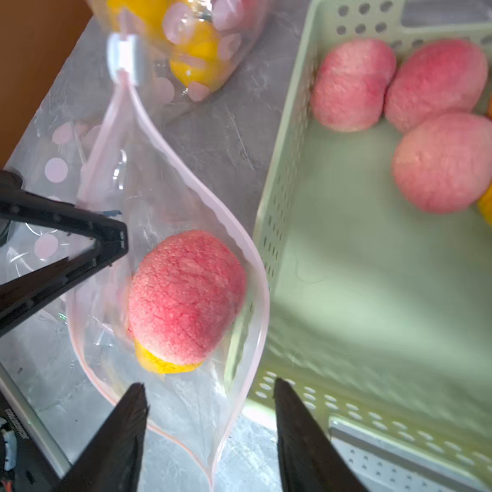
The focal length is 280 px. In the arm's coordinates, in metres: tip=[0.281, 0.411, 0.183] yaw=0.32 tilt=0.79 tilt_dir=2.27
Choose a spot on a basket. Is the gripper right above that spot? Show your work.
Basket: pixel (356, 297)
Where the gripper would land: (252, 367)
Error right in the image ~ 0.069 m
Error up in the image ~ 0.042 m
Image right, in the arm's axes = (cos(yaw), sin(yaw)) = (cos(0.32), sin(0.32)) = (0.949, 0.315)
Image up, in the arm's axes = (-sin(yaw), cos(yaw)) = (-0.315, 0.949)
Move = error right * image right + error up * image up = 0.069 * (0.949, 0.315) + 0.042 * (-0.315, 0.949) = (0.052, 0.062) m
New position = tip + move = (0.281, 0.411) + (0.052, 0.062) = (0.333, 0.473) m
Distance to move = sqrt(0.052**2 + 0.062**2) = 0.081 m
Lined up (within 0.02 m)? 0.081 >= 0.02, so no
